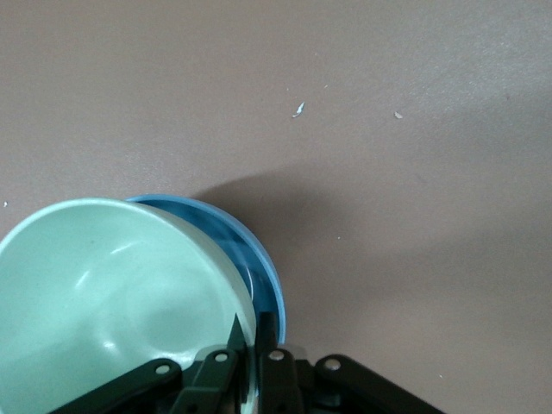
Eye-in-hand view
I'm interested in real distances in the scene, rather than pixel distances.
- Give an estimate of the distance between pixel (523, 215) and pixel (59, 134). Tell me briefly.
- I get 12 inches.
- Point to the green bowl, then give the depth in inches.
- (112, 292), 7 inches
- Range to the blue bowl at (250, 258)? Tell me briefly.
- The blue bowl at (250, 258) sits about 8 inches away.
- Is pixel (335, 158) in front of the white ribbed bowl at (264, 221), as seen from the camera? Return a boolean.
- I don't see the white ribbed bowl anywhere in the frame.
